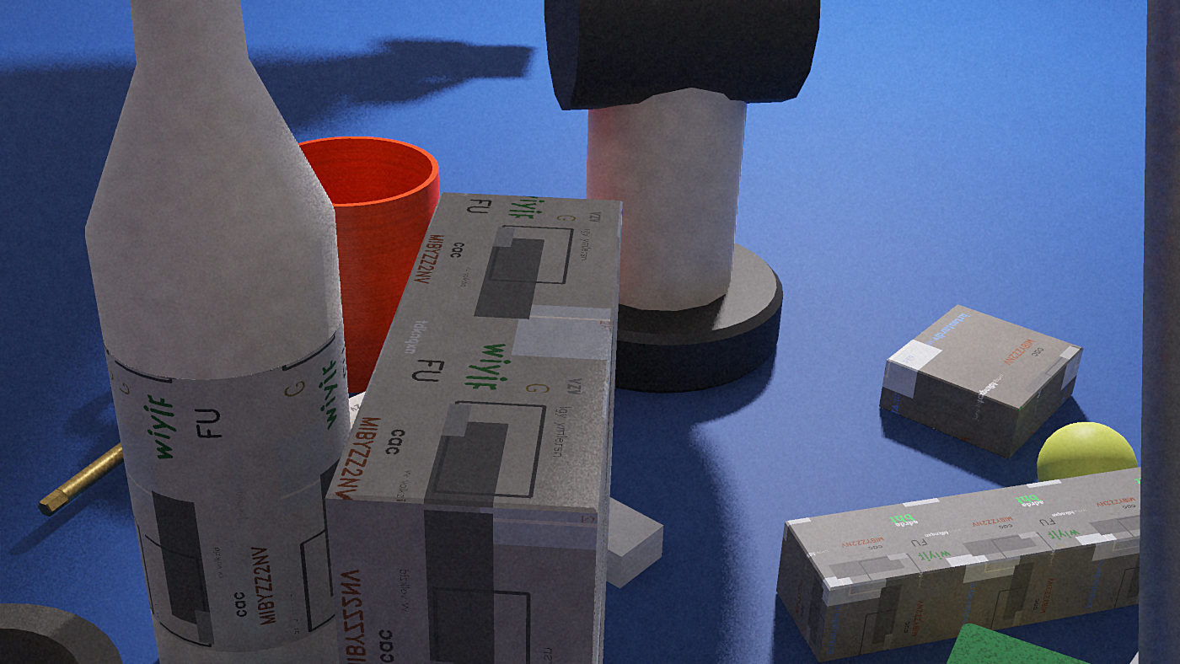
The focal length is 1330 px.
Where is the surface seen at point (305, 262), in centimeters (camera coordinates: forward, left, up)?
(40.4, 8.7, 2.1)

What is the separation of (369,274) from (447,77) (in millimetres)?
499

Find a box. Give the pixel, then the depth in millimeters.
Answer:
(980, 379), 651 millimeters

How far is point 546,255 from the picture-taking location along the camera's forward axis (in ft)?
1.24

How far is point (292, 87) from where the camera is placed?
1079 millimetres

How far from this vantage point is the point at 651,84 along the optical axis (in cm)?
62.5

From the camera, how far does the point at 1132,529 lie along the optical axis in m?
0.54

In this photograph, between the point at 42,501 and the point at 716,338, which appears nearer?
the point at 42,501

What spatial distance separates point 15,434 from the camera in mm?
638

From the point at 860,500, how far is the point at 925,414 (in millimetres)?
77

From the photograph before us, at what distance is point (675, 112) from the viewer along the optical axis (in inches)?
25.12

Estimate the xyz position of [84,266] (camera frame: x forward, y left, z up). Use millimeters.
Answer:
(792, 301, 39)

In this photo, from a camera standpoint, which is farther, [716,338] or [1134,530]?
[716,338]

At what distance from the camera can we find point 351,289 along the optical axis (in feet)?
2.13

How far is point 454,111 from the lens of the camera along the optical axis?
1040 millimetres

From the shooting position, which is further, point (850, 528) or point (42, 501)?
point (42, 501)

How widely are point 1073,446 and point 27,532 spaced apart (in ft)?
1.50

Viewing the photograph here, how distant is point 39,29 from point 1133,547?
3.396 ft
